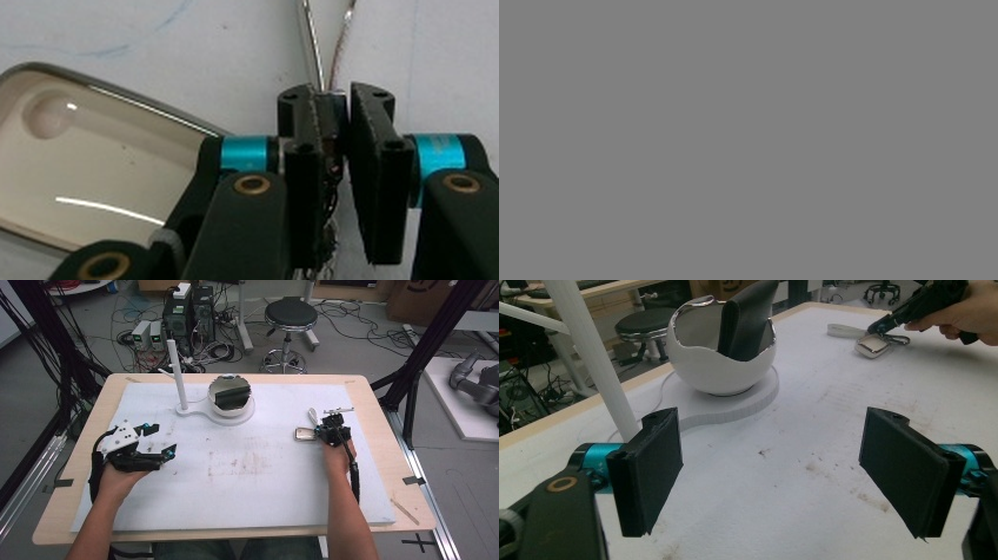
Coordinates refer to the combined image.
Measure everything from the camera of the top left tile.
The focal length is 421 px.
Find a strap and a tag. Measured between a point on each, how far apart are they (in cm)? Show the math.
Strap: pixel (305, 8), depth ≈ 12.7 cm
Tag: pixel (74, 165), depth ≈ 10.8 cm
Gap across the image ≈ 7.6 cm
Depth gap = 12.7 - 10.8 = 1.9 cm
Distance = √(gap across the image² + depth gap²) = √(7.6² + 1.9²) = 7.8 cm
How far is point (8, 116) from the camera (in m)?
0.112
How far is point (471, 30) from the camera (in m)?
0.134
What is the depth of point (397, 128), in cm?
11.8
